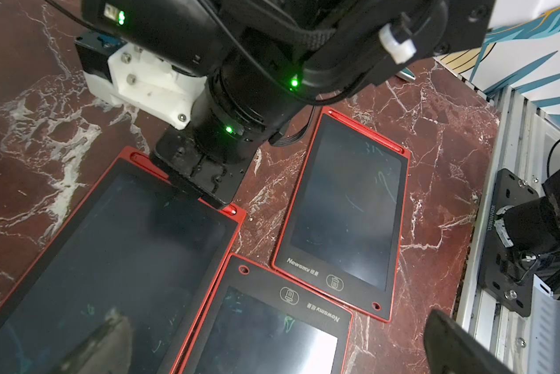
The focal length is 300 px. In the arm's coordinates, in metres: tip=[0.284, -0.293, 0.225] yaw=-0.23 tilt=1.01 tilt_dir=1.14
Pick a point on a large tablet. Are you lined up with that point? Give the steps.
Large tablet: at (76, 352)
Spot straight below the gripper: (207, 330)
Gap right in the image ≈ -0.054 m
Gap up in the image ≈ -0.006 m
Image right, in the arm's axes = (cos(yaw), sin(yaw)) = (cos(-0.23), sin(-0.23)) = (0.974, -0.228)
Image up, in the arm's axes = (-sin(yaw), cos(yaw)) = (0.228, 0.974)
Move = gap right · image right + gap up · image up = -0.054 · (0.974, -0.228) + (-0.006) · (0.228, 0.974) = (-0.054, 0.006) m
Goal = tip + move = (0.284, -0.293) + (-0.054, 0.006) = (0.230, -0.287) m
Distance to move = √((-0.054)² + 0.006²) = 0.054 m
Lined up (within 0.02 m)? 0.054 ≥ 0.02, so no
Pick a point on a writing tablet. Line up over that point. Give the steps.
Writing tablet: at (264, 361)
Spot straight below the gripper: (207, 330)
Gap right in the image ≈ 0.055 m
Gap up in the image ≈ -0.023 m
Image right, in the arm's axes = (cos(yaw), sin(yaw)) = (cos(-0.23), sin(-0.23)) = (0.974, -0.228)
Image up, in the arm's axes = (-sin(yaw), cos(yaw)) = (0.228, 0.974)
Move = gap right · image right + gap up · image up = 0.055 · (0.974, -0.228) + (-0.023) · (0.228, 0.974) = (0.048, -0.035) m
Goal = tip + move = (0.284, -0.293) + (0.048, -0.035) = (0.332, -0.328) m
Distance to move = √(0.048² + (-0.035)²) = 0.059 m
Lined up before the move (within 0.02 m)? 0.059 ≥ 0.02, so no
